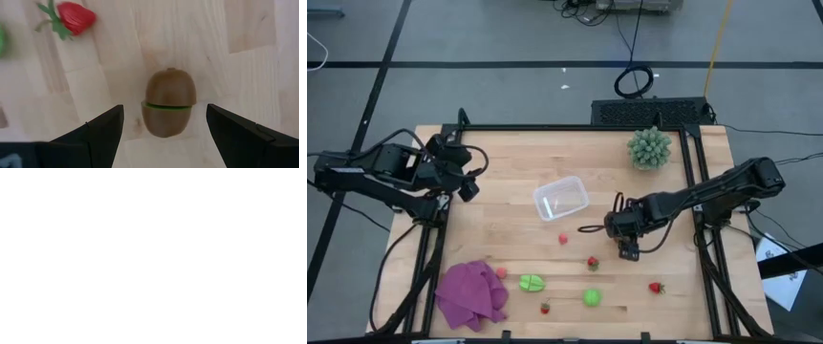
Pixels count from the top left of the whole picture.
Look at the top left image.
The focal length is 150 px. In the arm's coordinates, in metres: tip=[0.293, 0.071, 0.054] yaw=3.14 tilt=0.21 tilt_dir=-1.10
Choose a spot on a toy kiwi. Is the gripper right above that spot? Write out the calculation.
Toy kiwi: at (168, 108)
Spot straight below the gripper: (164, 100)
Error right in the image ≈ 0.003 m
Error up in the image ≈ -0.008 m
Image right, in the arm's axes = (cos(yaw), sin(yaw)) = (cos(3.14), sin(3.14)) = (-1.000, 0.002)
Image up, in the arm's axes = (-sin(yaw), cos(yaw)) = (-0.002, -1.000)
Move = error right × image right + error up × image up = 0.003 × (-1.000, 0.002) + (-0.008) × (-0.002, -1.000) = (-0.003, 0.008) m
Target = tip + move = (0.293, 0.071) + (-0.003, 0.008) = (0.290, 0.079) m
Distance to move = √((-0.003)² + 0.008²) = 0.009 m
Lined up (within 0.02 m)? 0.009 < 0.02, so yes
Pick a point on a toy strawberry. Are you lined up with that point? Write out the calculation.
Toy strawberry: at (72, 18)
Spot straight below the gripper: (164, 100)
Error right in the image ≈ -0.085 m
Error up in the image ≈ 0.074 m
Image right, in the arm's axes = (cos(yaw), sin(yaw)) = (cos(3.14), sin(3.14)) = (-1.000, 0.002)
Image up, in the arm's axes = (-sin(yaw), cos(yaw)) = (-0.002, -1.000)
Move = error right × image right + error up × image up = -0.085 × (-1.000, 0.002) + 0.074 × (-0.002, -1.000) = (0.085, -0.074) m
Target = tip + move = (0.293, 0.071) + (0.085, -0.074) = (0.378, -0.003) m
Distance to move = √(0.085² + (-0.074)²) = 0.113 m
Lined up (within 0.02 m)? 0.113 ≥ 0.02, so no
